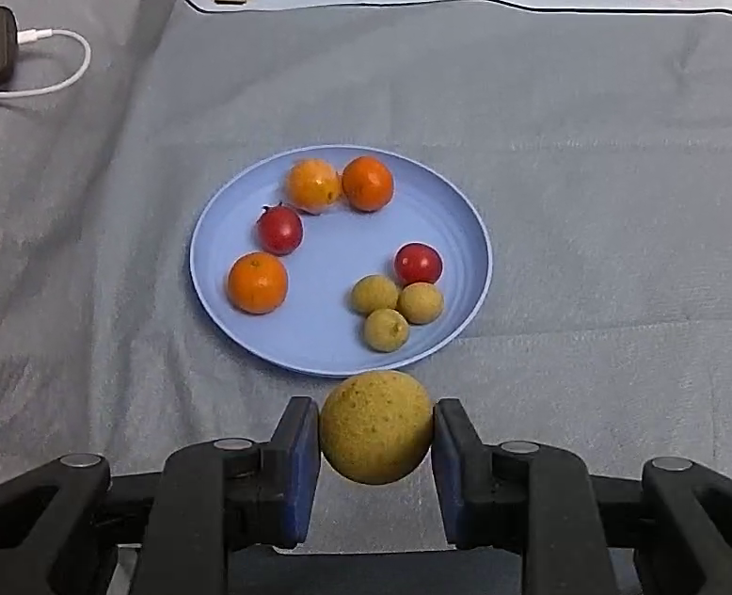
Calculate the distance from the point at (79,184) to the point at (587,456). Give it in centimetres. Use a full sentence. The point at (587,456) lies at a distance from the point at (79,184) of about 35.9 centimetres.
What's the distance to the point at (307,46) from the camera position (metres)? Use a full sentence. Measured from the camera, the point at (307,46) is 0.622 metres away.
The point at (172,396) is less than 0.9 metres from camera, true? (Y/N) Y
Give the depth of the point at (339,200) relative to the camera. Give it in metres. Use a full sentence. The point at (339,200) appears at a camera distance of 0.501 metres.
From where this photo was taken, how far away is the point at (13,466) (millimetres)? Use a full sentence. The z-distance from the camera to the point at (13,466) is 320 millimetres.
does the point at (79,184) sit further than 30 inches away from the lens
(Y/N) N
